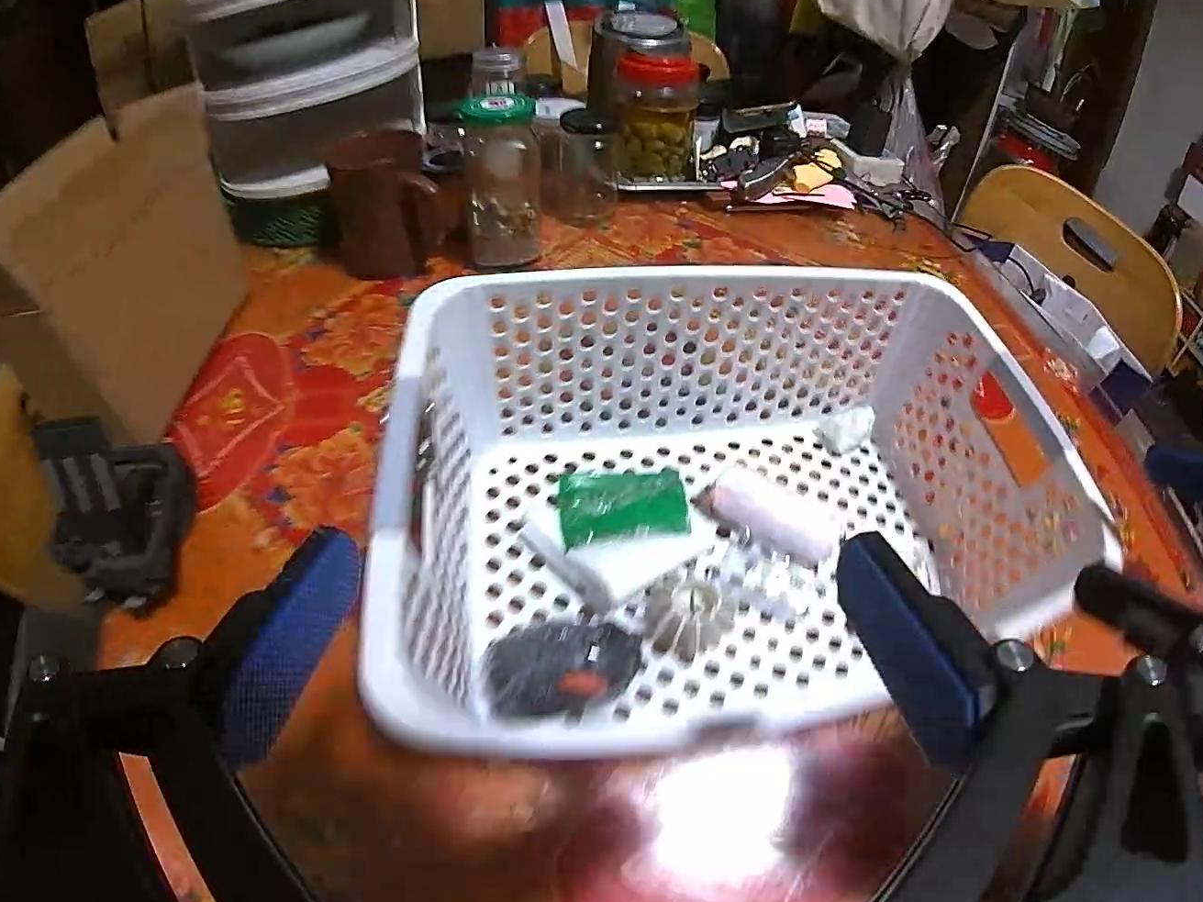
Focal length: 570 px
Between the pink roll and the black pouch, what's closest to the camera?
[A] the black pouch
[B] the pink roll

A

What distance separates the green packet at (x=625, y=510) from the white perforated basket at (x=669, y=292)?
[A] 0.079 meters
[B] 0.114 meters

B

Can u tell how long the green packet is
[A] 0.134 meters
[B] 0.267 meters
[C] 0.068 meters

C

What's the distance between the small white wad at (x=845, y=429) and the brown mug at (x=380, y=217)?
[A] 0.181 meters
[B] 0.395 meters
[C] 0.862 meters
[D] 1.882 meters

B

